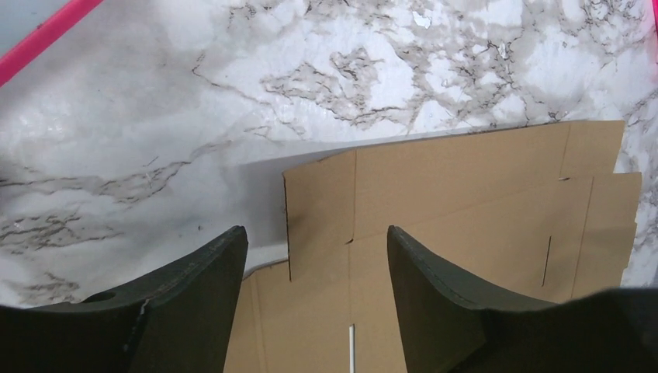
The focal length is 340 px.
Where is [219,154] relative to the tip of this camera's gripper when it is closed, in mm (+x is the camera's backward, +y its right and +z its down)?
(-11, -47, -36)

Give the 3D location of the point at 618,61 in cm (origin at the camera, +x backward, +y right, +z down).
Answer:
(-35.4, 30.4, -13.8)

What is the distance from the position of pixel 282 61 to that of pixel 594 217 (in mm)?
424

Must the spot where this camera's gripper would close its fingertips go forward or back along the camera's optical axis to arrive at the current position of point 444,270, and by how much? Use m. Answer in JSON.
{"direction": "back", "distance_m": 0.056}

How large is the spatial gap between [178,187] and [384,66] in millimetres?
132

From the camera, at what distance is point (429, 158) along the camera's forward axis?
23.0 centimetres

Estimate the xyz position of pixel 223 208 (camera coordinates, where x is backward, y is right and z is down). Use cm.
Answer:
(-16.6, -5.4, 0.9)

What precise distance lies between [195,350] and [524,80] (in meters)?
0.300

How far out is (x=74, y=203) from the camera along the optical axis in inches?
5.28

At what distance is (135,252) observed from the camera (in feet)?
0.491

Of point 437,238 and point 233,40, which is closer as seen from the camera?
point 233,40

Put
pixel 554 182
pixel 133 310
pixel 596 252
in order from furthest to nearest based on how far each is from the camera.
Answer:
pixel 596 252, pixel 554 182, pixel 133 310

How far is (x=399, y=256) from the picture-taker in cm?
12.0

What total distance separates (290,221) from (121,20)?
0.115 m

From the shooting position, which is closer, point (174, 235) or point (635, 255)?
point (174, 235)

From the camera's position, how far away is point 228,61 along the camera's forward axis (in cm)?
15.3

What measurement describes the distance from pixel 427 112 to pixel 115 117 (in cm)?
17.8

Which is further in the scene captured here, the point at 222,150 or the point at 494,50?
the point at 494,50

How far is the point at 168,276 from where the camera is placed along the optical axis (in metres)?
0.089

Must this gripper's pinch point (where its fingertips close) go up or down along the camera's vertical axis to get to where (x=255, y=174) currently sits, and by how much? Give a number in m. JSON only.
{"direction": "up", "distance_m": 0.027}

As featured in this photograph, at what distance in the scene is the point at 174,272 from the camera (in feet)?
0.302

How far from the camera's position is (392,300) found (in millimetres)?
246

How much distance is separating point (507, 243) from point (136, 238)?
300mm

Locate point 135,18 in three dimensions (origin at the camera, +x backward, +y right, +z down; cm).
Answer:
(-13.2, -7.8, -6.8)

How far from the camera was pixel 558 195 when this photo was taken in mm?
343

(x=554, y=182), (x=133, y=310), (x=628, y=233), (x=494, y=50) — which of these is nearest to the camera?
(x=133, y=310)

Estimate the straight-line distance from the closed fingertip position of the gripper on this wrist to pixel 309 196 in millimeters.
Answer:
38
